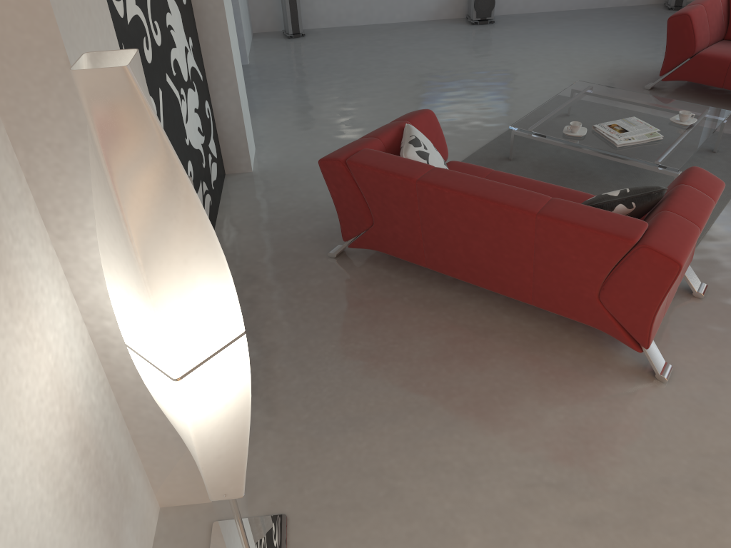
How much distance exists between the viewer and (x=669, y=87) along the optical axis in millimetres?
5668

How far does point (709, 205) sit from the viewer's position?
9.20 feet

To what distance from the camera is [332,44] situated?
23.5ft

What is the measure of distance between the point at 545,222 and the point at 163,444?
1.74 meters

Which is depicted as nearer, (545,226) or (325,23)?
(545,226)

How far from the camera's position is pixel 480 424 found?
2709mm

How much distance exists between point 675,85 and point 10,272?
580cm

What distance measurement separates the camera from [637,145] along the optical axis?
4.12m

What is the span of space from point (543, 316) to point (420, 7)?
5611mm

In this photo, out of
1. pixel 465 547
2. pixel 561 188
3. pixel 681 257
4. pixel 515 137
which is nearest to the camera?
pixel 465 547

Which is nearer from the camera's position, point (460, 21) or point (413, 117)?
point (413, 117)

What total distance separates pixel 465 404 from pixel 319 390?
663mm

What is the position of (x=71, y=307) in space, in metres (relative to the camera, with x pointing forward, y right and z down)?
(1.81, -0.84, 0.09)

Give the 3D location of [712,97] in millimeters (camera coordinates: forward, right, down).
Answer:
(5443, 2986, -1519)

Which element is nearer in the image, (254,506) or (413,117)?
(254,506)

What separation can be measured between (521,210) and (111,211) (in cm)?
183

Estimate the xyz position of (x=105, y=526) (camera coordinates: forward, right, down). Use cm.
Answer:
(191, -79, 76)

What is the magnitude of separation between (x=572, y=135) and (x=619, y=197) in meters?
1.58

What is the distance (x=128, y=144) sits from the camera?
1.27 metres

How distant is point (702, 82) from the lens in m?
5.26

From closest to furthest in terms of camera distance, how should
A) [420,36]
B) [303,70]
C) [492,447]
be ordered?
[492,447] → [303,70] → [420,36]

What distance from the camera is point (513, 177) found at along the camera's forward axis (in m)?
3.64

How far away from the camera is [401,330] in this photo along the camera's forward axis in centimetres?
322
